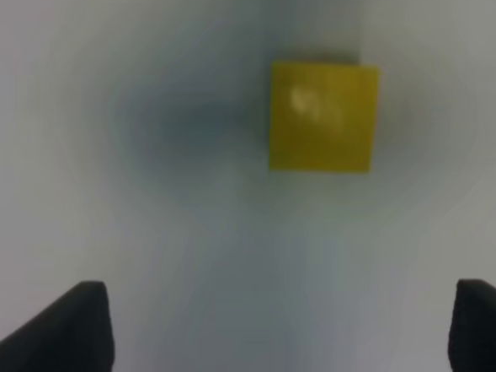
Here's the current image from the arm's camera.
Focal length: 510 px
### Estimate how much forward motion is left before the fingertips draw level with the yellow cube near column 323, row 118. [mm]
87 mm

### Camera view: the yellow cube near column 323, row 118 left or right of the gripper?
right

